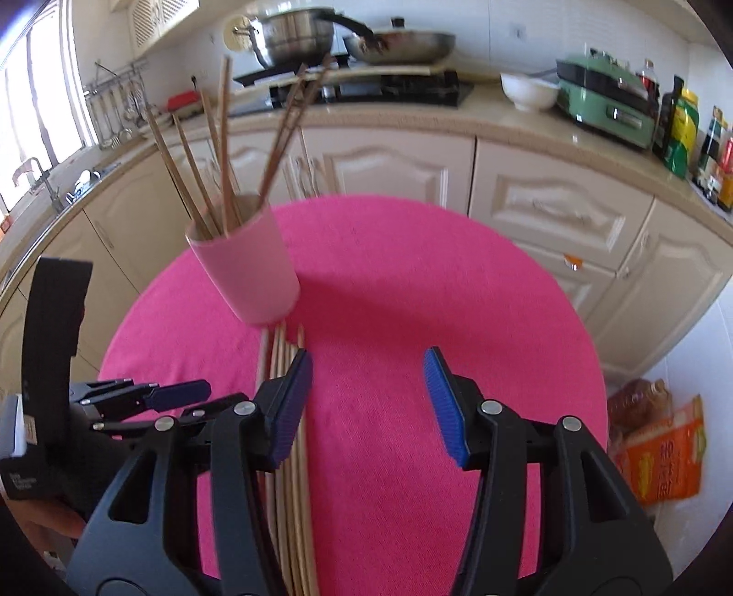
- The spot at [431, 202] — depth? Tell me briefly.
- Estimated at 0.592 m.
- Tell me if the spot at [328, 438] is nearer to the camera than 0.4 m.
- Yes
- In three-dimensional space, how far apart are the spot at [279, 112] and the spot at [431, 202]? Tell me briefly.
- I get 0.440 m.
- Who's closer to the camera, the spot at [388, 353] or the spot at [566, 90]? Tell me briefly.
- That would be the spot at [388, 353].
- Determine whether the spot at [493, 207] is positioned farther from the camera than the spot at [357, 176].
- No
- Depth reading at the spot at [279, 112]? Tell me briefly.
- 0.593 m from the camera.
